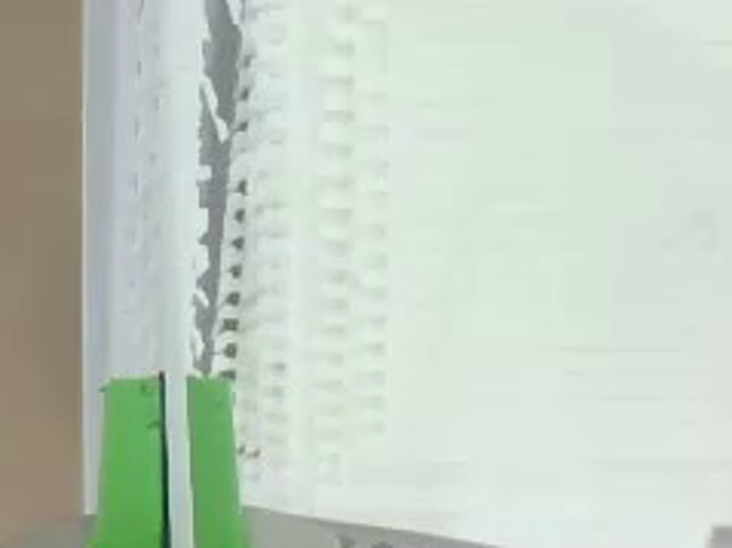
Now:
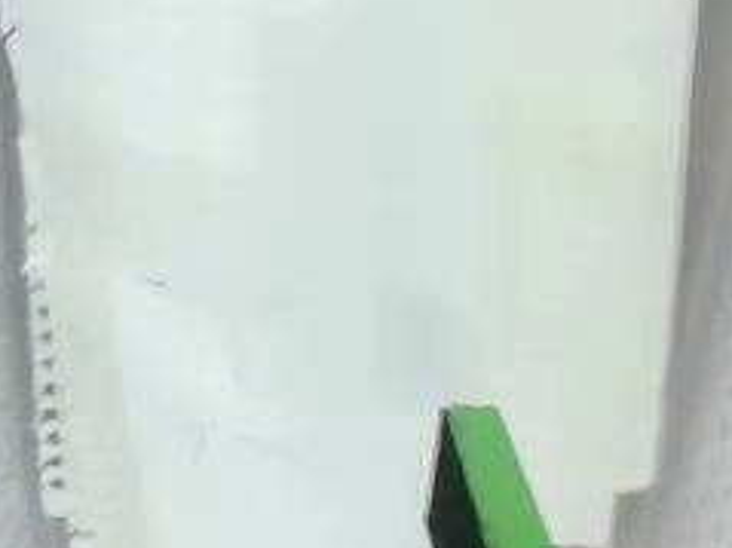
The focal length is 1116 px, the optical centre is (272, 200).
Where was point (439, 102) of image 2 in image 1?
[684, 33]
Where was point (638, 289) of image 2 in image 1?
out of view
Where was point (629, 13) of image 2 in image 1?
out of view
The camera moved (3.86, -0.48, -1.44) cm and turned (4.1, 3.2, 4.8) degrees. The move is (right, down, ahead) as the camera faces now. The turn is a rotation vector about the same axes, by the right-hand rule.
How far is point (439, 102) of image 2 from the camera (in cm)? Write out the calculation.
Same point in image 1: (684, 33)
Lens distortion: too large to triangulate
Depth by eye ~ 26.5 cm
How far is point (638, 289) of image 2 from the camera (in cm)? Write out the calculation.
Same point in image 1: out of view, so can't triangulate
Depth by eye ~ 27.7 cm
